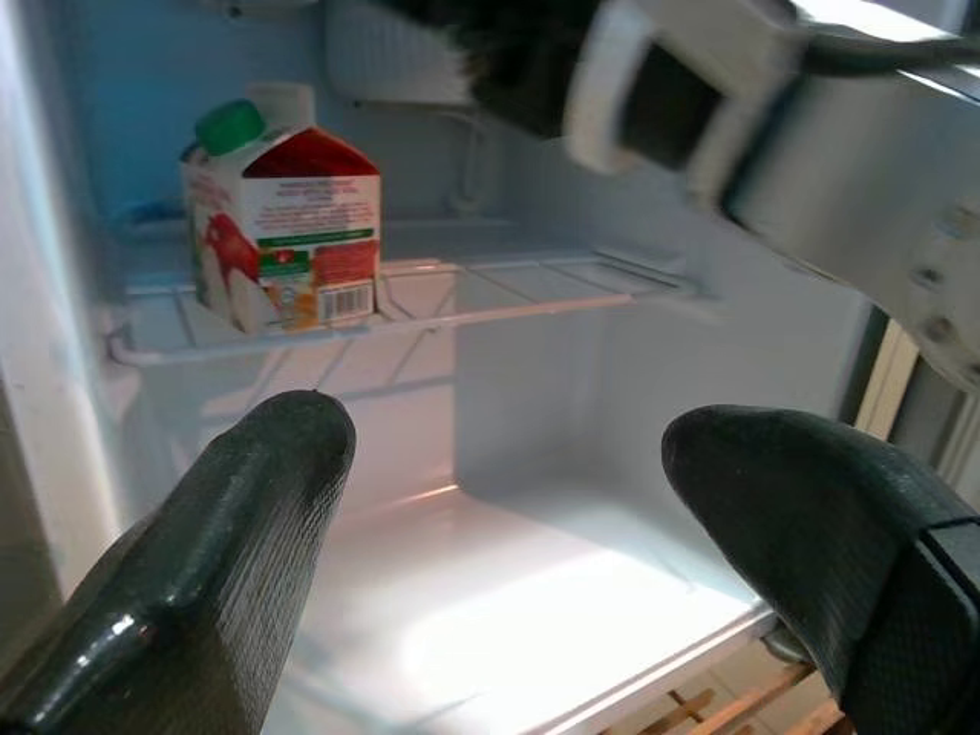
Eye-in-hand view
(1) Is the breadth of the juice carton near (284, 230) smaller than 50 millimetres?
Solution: No
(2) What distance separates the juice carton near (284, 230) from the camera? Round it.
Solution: About 28 centimetres
